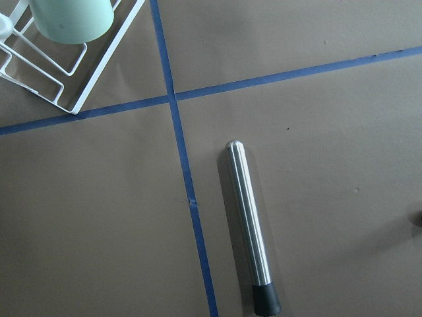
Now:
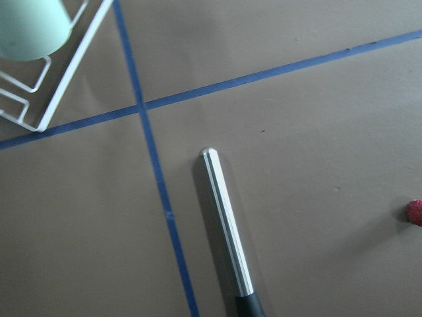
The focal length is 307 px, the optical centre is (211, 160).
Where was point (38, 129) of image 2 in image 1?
[72, 111]
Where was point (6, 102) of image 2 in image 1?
[43, 83]
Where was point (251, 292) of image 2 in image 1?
[268, 282]
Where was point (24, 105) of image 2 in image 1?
[59, 87]
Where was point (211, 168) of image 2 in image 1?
[237, 159]
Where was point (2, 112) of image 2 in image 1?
[38, 92]
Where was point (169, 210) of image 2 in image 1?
[193, 198]
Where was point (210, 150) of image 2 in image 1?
[237, 143]
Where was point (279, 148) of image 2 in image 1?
[302, 146]
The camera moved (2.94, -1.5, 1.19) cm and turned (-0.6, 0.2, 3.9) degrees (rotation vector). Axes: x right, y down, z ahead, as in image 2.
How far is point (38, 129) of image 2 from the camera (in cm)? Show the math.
Same point in image 1: (72, 111)
Lens distortion: small
Corrected for the turn = (72, 111) rotated by (0.6, -0.2, -3.9) degrees = (67, 117)
Parallax in x = 67 − 38 = 29 px
Pixels from centre = 67 − 211 = -144 px
Depth = (focal length × move right − pixels from centre × move ahead) ÷ parallax = (307 × 2.94 − (-144) × 1.19) ÷ 29 = (902.58 − (-171.36)) ÷ 29 = 1073.94 ÷ 29 = 37.0 cm
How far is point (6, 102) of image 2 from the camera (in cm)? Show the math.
Same point in image 1: (43, 83)
Lens distortion: small
Corrected for the turn = (43, 83) rotated by (0.6, -0.2, -3.9) degrees = (36, 91)
Parallax in x = 36 − 6 = 30 px
Pixels from centre = 36 − 211 = -175 px
Depth = (focal length × move right − pixels from centre × move ahead) ÷ parallax = (307 × 2.94 − (-175) × 1.19) ÷ 30 = (902.58 − (-208.25)) ÷ 30 = 1110.83 ÷ 30 = 37.0 cm
